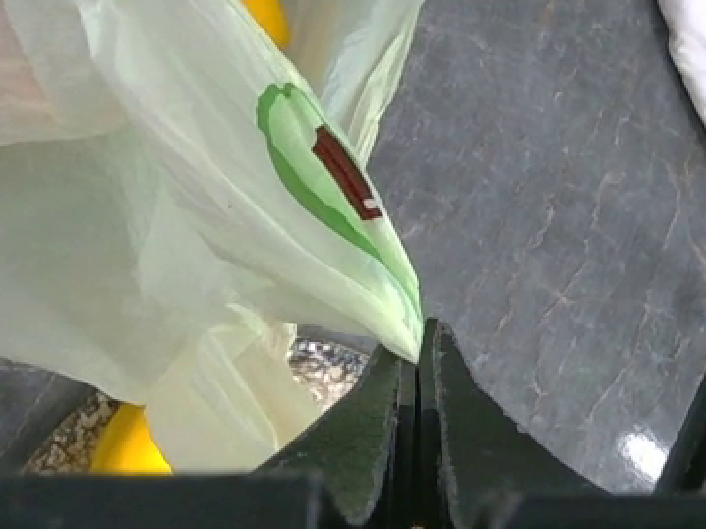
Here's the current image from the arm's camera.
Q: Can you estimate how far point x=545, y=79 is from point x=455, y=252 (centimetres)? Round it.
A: Somewhere around 17cm.
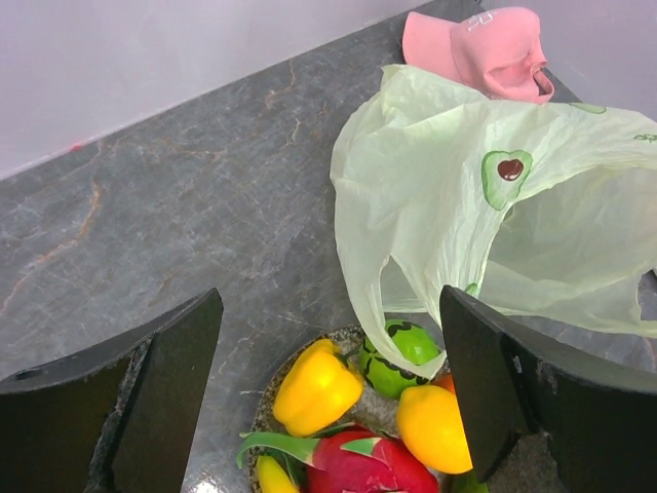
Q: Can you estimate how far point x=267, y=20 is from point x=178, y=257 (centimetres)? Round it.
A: Somewhere around 34cm.
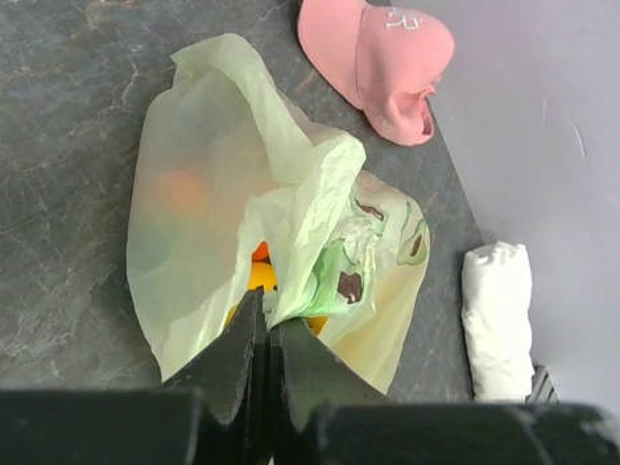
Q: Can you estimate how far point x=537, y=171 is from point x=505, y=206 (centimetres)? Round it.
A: Somewhere around 7cm.
